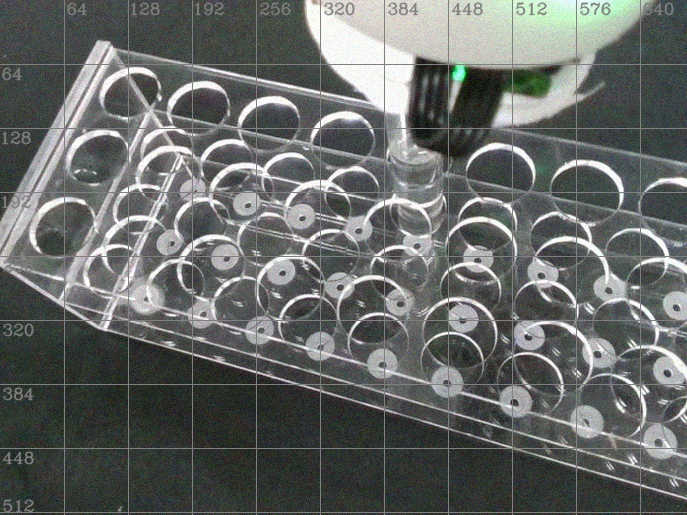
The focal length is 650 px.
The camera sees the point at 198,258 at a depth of 259 mm.
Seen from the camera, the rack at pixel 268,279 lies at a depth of 254 mm.
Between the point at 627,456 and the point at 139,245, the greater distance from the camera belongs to the point at 139,245.
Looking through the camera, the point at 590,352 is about 233 mm away.
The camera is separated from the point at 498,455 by 225 mm.
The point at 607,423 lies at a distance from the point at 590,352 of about 25 mm.
